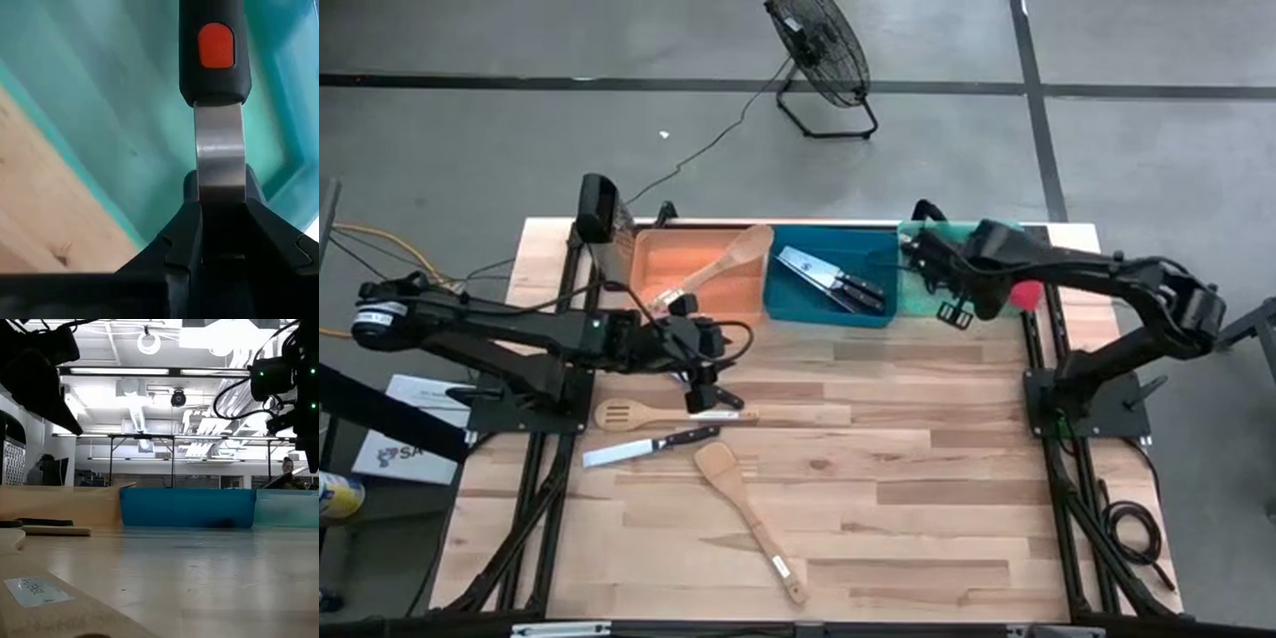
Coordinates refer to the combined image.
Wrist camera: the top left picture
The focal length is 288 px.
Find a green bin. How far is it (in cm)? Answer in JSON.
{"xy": [130, 106], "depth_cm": 20.4}
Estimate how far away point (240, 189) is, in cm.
9.8
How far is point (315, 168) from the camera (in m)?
0.297
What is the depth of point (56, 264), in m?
0.201
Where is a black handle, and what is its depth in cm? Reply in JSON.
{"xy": [215, 53], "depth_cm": 10.0}
